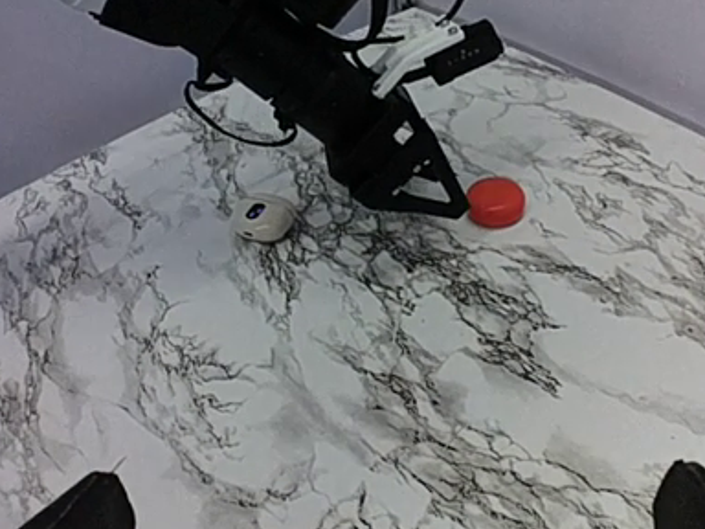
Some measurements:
[request] Give me the depth of the spot at (x=645, y=109). Measure in centimetres.
[reply] 58.3
[request] Could you check if the spot at (x=380, y=72) is closer to the camera than 80 centimeters? (yes/no)
[reply] Yes.
[request] Which sits in front relative to the camera, the spot at (x=173, y=166) or the spot at (x=393, y=289)?
[reply] spot at (x=393, y=289)
[request] Say the depth of the spot at (x=263, y=359). Measure in centimetres.
[reply] 44.1
[request] What depth does the camera see the spot at (x=364, y=386) at? Measure in centimetres.
[reply] 41.3
[request] Estimate the distance from the camera to the spot at (x=212, y=184). Measure in centimetres.
[reply] 59.9
